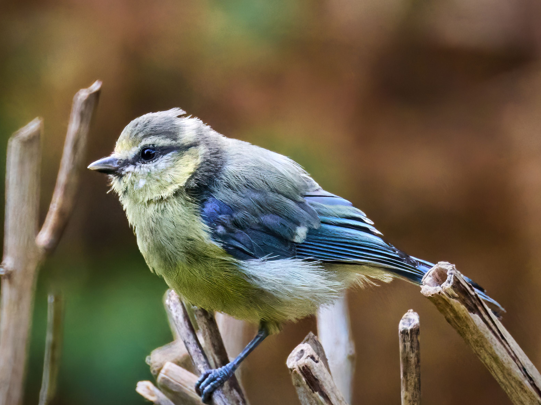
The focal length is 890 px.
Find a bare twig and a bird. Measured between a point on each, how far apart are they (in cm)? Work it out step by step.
Bare twig: at (46, 394), depth ≈ 23.4 cm
Bird: at (243, 227), depth ≈ 25.0 cm
Offset across the image ≈ 6.9 cm
Depth offset = 25.0 - 23.4 = 1.6 cm
Distance = √(offset across the image² + depth offset²) = √(6.9² + 1.6²) = 7.1 cm
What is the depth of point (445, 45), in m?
0.327
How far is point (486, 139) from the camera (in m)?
0.324
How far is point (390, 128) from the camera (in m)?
0.336
